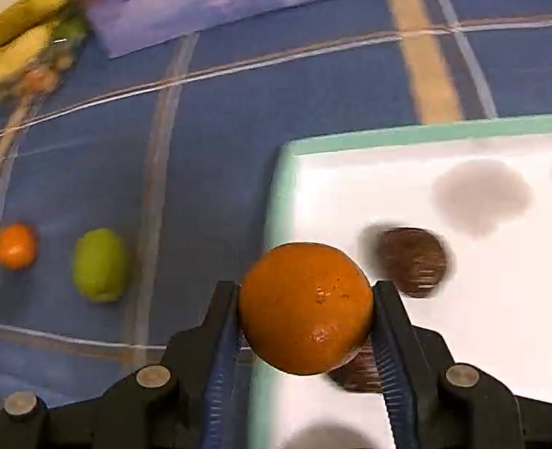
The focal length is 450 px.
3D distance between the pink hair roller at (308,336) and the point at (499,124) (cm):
Not in view.
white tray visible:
Yes.
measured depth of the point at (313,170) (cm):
28
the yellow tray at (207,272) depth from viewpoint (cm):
Yellow tray not visible.
